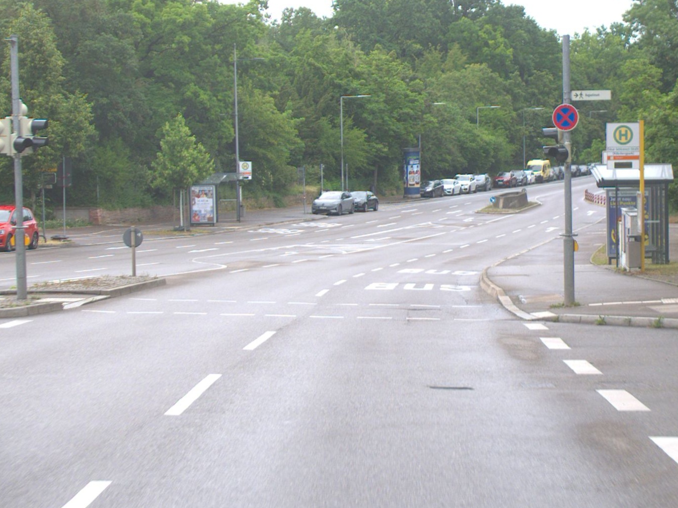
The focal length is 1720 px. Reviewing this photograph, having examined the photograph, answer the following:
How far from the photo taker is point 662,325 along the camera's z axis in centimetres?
2198

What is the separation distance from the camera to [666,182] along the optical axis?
46.5 m

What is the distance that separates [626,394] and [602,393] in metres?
0.20

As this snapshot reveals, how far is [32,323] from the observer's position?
916 inches

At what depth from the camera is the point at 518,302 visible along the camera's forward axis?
29.2m

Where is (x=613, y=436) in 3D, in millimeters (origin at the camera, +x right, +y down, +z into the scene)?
(1861, 1231, 11711)

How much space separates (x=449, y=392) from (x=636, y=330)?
7.64 metres

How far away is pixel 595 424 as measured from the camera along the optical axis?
40.3 ft

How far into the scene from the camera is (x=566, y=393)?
568 inches

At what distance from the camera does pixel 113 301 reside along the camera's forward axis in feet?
93.1

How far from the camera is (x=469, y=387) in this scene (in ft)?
49.5

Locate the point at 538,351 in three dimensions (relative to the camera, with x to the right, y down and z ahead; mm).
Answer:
(2168, 1057, 18718)

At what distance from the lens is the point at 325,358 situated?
17.9m

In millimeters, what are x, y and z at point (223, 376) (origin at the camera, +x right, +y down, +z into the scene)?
(-1051, 1114, 15711)
